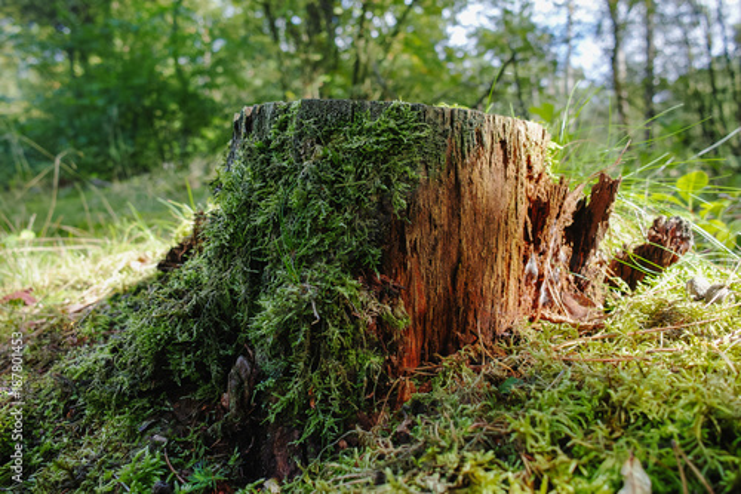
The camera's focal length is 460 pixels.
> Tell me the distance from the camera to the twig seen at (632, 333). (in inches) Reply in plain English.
Estimated at 17.9 inches.
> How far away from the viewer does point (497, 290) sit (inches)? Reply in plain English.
Point (497, 290) sits about 18.9 inches away.
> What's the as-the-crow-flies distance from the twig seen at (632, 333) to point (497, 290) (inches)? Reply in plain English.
Roughly 5.3 inches.
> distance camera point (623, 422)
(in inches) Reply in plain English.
Point (623, 422) sits about 13.6 inches away.
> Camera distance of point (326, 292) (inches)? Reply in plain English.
Point (326, 292) sits about 16.4 inches away.
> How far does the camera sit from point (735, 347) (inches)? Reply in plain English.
It's roughly 16.0 inches from the lens.
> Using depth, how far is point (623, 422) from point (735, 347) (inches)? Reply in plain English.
Estimated: 6.0 inches.
